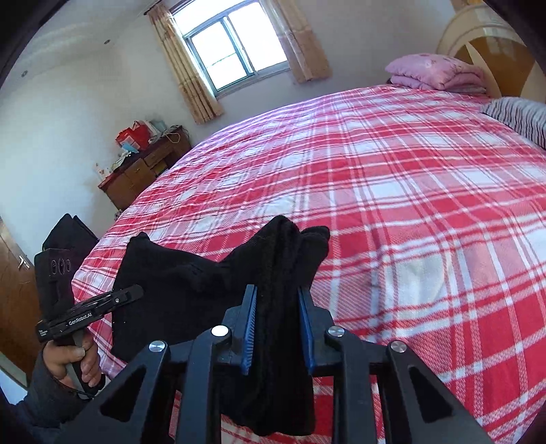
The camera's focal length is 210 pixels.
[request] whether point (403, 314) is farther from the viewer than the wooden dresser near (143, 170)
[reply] No.
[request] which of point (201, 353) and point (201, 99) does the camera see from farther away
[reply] point (201, 99)
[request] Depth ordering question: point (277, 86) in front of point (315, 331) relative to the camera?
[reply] No.
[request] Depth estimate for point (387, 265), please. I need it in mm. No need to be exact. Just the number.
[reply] 167
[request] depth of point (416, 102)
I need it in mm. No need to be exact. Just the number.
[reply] 503
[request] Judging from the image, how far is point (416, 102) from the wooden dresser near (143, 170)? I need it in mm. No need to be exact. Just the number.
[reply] 2226
